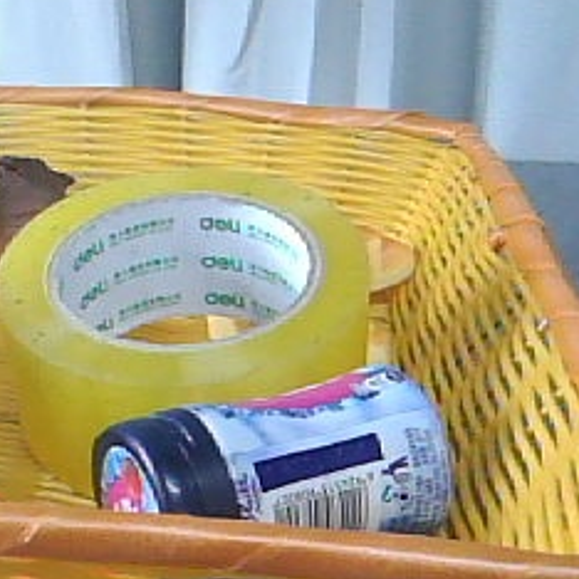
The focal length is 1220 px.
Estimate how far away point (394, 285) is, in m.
0.49
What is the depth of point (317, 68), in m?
0.73
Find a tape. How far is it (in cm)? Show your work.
Pixel: (132, 253)
Opposite edges: (14, 371), (345, 220)
Size in the image = √((345 - 14)² + (371 - 220)²) = 364 px
Actual size ≈ 11.4 cm
Distance from the camera = focal length × actual size / size in the image = 1220 × 11.4 / 364 = 38.2 cm
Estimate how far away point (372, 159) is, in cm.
55.5
